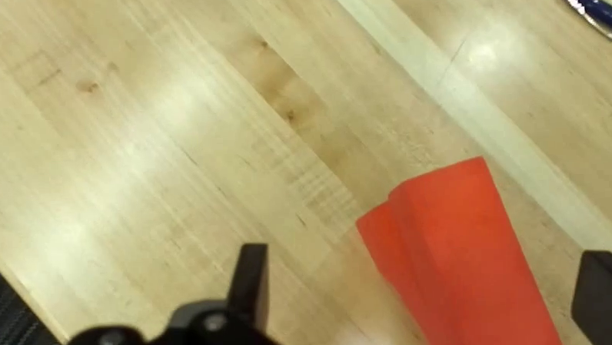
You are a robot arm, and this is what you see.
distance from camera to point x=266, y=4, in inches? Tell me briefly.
Point x=266, y=4 lies at roughly 14.6 inches from the camera.

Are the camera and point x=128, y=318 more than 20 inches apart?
no

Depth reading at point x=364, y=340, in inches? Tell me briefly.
By my estimate, point x=364, y=340 is 12.8 inches from the camera.

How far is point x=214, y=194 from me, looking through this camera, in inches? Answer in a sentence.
The estimated depth of point x=214, y=194 from the camera is 13.5 inches.

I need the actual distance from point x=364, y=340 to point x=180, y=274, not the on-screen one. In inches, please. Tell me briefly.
From point x=364, y=340 to point x=180, y=274 it is 4.6 inches.

